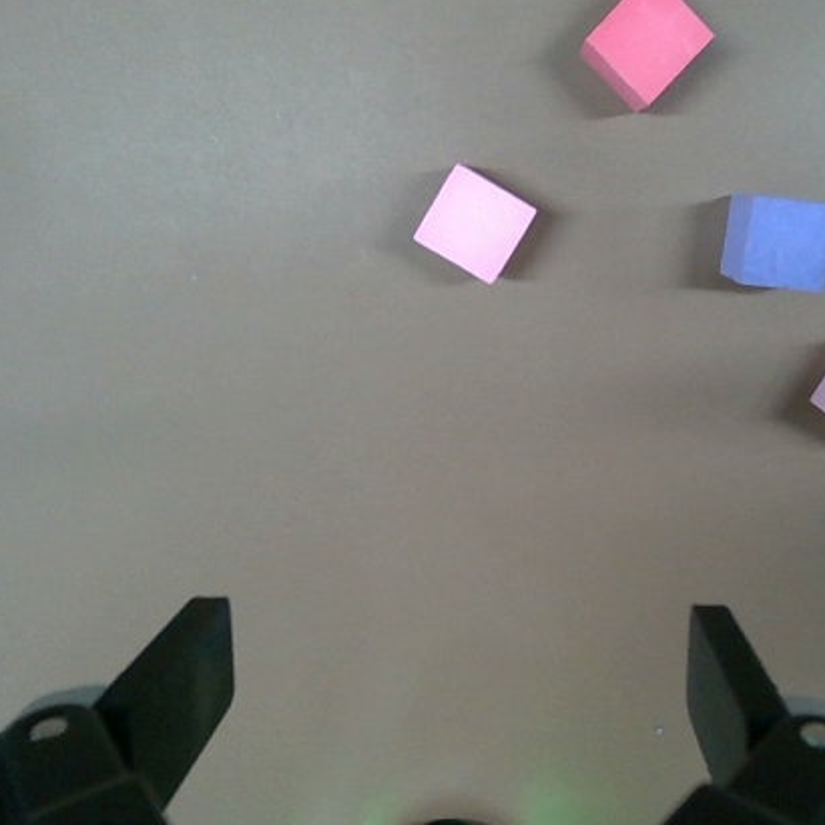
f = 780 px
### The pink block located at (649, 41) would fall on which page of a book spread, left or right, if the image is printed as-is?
Right

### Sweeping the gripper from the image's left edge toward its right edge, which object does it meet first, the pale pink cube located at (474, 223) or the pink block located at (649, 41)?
The pale pink cube

